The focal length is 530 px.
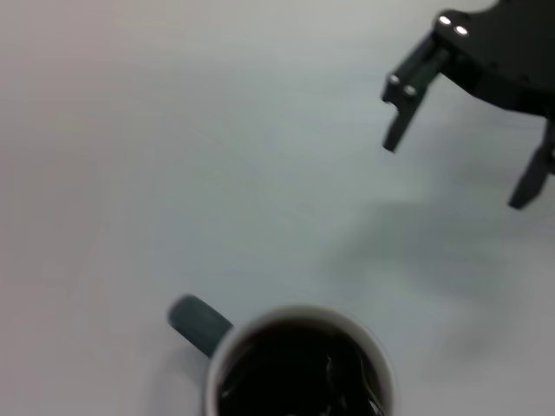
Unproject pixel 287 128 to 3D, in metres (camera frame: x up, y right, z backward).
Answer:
(0.058, 0.011, -0.371)

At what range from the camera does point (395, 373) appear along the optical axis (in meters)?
0.305

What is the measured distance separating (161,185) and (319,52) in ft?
0.519

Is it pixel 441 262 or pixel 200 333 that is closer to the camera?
pixel 200 333

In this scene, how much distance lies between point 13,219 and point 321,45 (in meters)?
0.249

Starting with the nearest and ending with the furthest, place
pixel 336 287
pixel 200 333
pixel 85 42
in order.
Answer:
pixel 200 333, pixel 336 287, pixel 85 42

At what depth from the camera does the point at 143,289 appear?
0.321 m

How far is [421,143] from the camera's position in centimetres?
36.9

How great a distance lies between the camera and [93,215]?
0.340 meters

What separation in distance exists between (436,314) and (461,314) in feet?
0.049

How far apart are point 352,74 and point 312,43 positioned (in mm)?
40

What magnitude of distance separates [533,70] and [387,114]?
135 mm

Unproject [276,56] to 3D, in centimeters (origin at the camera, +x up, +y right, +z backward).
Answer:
(11.5, 0.3, -39.8)

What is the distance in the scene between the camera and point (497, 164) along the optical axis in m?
0.364

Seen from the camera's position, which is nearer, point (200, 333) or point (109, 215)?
point (200, 333)

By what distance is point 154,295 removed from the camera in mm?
320

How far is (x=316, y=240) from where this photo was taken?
0.337 metres

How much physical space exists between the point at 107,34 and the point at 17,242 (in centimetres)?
17.2

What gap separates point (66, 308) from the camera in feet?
1.033

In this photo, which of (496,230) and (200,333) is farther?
(496,230)

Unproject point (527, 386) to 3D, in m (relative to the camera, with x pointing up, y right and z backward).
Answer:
(-0.100, 0.146, -0.304)

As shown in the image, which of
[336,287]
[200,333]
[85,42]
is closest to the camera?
[200,333]

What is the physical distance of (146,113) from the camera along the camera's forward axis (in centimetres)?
37.4
